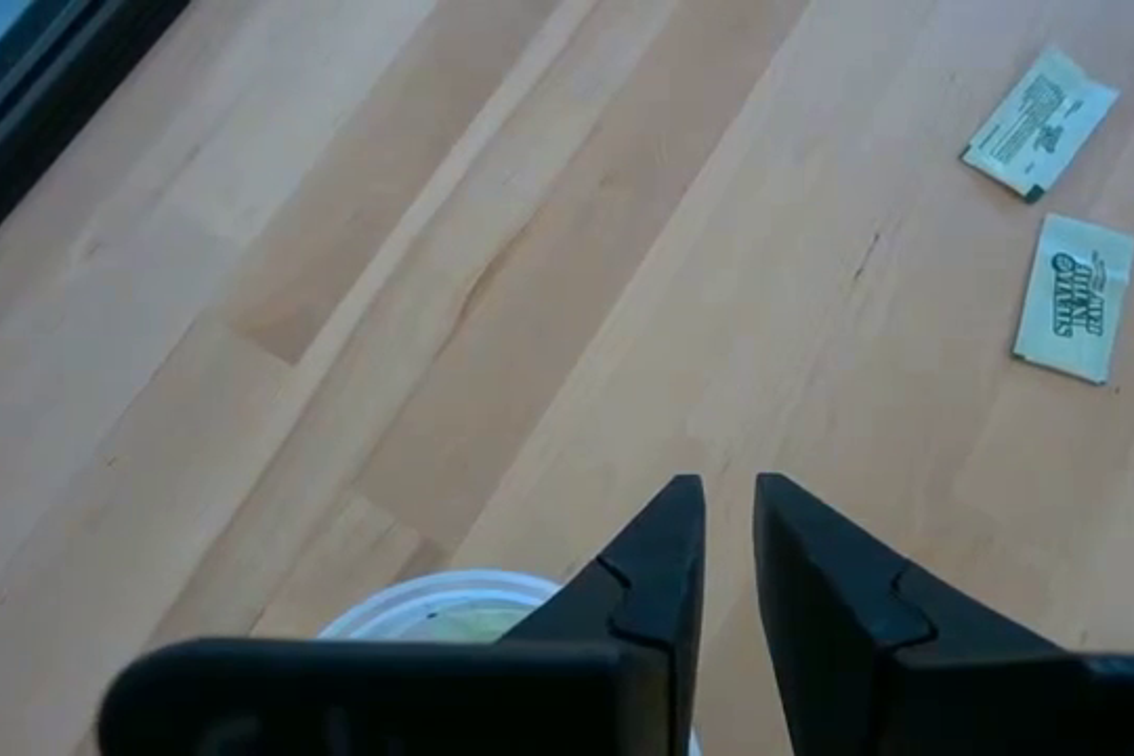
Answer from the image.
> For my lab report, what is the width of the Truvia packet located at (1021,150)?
About 3.5 cm
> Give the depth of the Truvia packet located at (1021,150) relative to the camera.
About 27.0 cm
